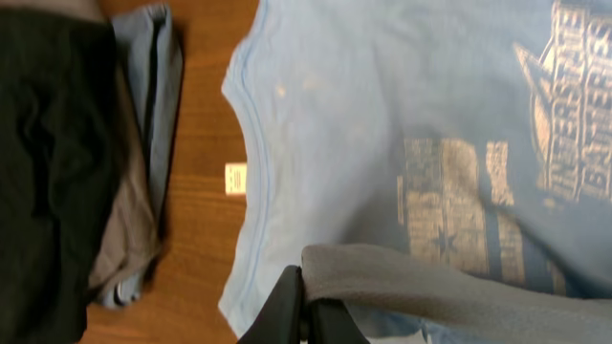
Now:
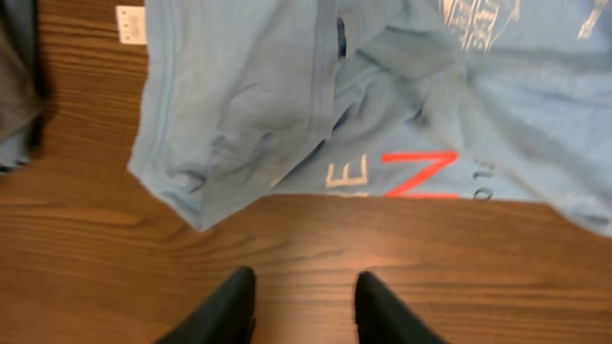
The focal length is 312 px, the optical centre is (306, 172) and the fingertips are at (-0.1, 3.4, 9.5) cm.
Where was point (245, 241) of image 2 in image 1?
out of view
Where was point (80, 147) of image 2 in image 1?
[182, 284]
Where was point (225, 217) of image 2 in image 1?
out of view
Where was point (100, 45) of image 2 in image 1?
[210, 196]
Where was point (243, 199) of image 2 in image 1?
out of view
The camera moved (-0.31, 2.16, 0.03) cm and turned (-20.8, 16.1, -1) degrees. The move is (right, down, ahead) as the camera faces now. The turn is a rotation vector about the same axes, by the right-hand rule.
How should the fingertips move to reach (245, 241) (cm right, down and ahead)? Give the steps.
Match in image 1: out of view, so can't triangulate
Depth ~ 27.7 cm
Right of the camera = (x - centre x) * depth / focal length = (245 - 306) * 27.7 / 312 = -5.4 cm
Down from the camera = (y - centre y) * depth / focal length = (241 - 172) * 27.7 / 312 = 6.1 cm
Offset = (right, down, depth) - fingertips = (-5.4, 6.1, 27.7) - (-0.1, 3.4, 9.5) = (-5.3, 2.7, 18.2) cm
Would closing now pinch that exact spot? no
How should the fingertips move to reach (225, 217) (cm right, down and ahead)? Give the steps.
Match in image 1: out of view, so can't triangulate
Depth ~ 25.1 cm
Right of the camera = (x - centre x) * depth / focal length = (225 - 306) * 25.1 / 312 = -6.5 cm
Down from the camera = (y - centre y) * depth / focal length = (217 - 172) * 25.1 / 312 = 3.6 cm
Offset = (right, down, depth) - fingertips = (-6.5, 3.6, 25.1) - (-0.1, 3.4, 9.5) = (-6.4, 0.2, 15.6) cm
Would closing now pinch that exact spot? no
